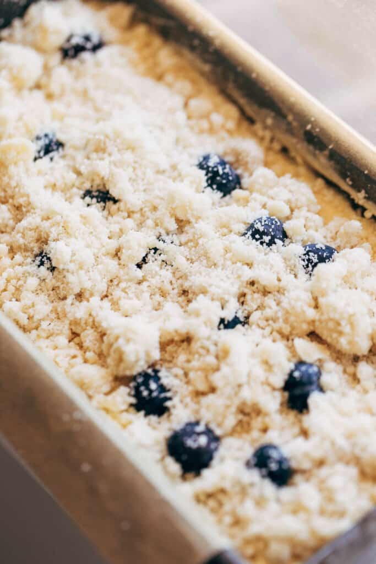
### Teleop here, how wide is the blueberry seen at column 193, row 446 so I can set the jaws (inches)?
0.6 inches.

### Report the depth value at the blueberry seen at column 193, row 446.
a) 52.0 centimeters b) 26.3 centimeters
b) 26.3 centimeters

